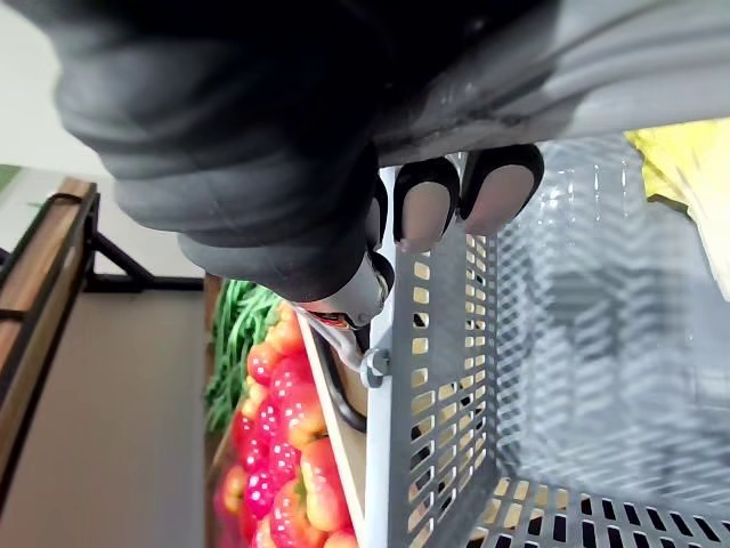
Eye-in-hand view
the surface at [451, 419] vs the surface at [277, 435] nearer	surface at [451, 419]
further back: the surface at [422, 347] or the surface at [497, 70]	surface at [422, 347]
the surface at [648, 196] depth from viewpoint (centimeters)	24.8
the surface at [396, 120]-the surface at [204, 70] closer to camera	surface at [204, 70]
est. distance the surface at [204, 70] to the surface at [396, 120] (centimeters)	3.7
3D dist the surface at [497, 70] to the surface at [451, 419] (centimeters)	21.2
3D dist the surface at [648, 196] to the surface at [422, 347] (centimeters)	20.7
